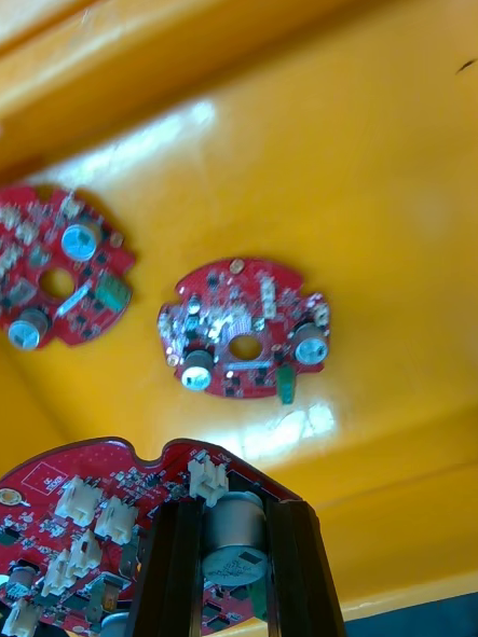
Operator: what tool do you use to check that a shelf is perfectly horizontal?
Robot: a spirit level
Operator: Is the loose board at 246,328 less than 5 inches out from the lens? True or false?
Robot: false
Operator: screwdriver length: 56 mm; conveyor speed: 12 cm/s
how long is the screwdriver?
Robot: the screwdriver is 56 mm long.
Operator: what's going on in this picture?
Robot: a black gripper is holding a red circuit board above a yellow bin, with two more red circuit boards lying in it.
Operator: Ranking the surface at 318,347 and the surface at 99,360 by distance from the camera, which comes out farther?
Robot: the surface at 99,360
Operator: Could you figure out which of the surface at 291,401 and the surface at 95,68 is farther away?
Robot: the surface at 291,401
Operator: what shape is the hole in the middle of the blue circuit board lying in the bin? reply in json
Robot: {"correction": "the circuit boards are red, not blue", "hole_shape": "round"}
